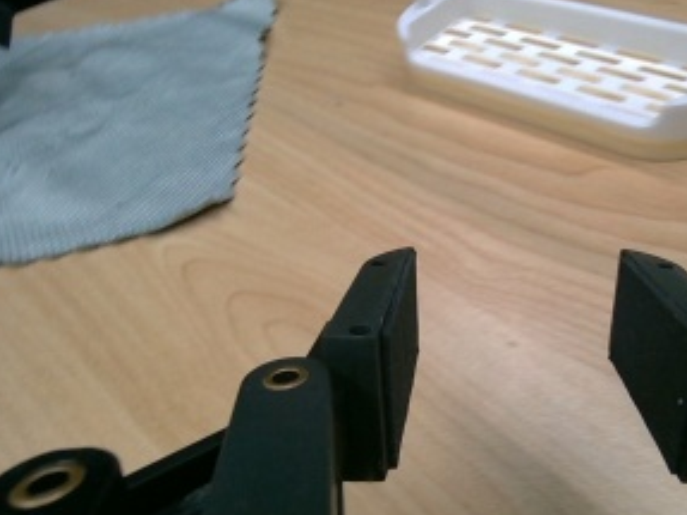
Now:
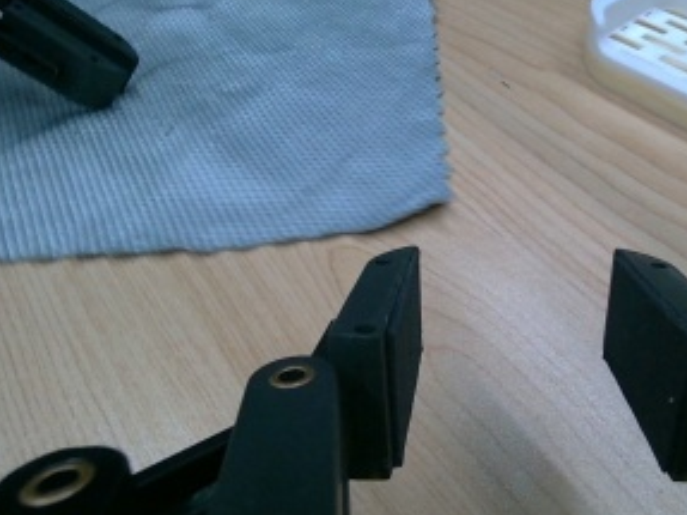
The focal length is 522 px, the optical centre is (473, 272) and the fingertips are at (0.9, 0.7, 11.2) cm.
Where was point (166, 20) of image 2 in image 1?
[36, 80]
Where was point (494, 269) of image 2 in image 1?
[325, 253]
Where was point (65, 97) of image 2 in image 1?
out of view
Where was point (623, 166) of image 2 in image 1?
[437, 151]
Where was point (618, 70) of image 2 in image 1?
[428, 73]
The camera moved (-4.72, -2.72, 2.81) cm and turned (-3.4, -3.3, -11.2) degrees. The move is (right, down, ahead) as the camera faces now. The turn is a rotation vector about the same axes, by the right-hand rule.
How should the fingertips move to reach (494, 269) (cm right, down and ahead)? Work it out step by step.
Same point in image 1: (325, 253)
Lens distortion: small
With the camera's turn undone = (325, 253) rotated by (3.4, 3.3, 11.2) degrees = (366, 197)
Disparity in x = 366 - 494 = -128 px
Pixels from centre = 366 - 473 = -107 px
Depth = (focal length × move right - pixels from centre × move ahead) / disparity = (522 × (-4.72) - (-107) × 2.81) / (-128) = (-2463.84 - (-300.67)) / (-128) = -2163.17 / (-128) = 16.9 cm
Right of the camera = (x - centre x) × depth / focal length = (494 - 473) × 16.9 / 522 = 0.7 cm
Down from the camera = (y - centre y) × depth / focal length = (269 - 272) × 16.9 / 522 = -0.1 cm
Offset = (right, down, depth) - fingertips = (0.7, -0.1, 16.9) - (0.9, 0.7, 11.2) = (-0.2, -0.8, 5.7) cm
Between the fingers? no
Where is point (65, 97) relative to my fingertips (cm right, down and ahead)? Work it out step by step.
Same point in image 1: out of view, so can't triangulate
Depth ≈ 21.0 cm
Right of the camera ≈ -16.6 cm
Down from the camera ≈ -7.1 cm
Offset = (right, down, depth) - fingertips = (-16.6, -7.1, 21.0) - (0.9, 0.7, 11.2) = (-17.5, -7.8, 9.8) cm
Between the fingers? no
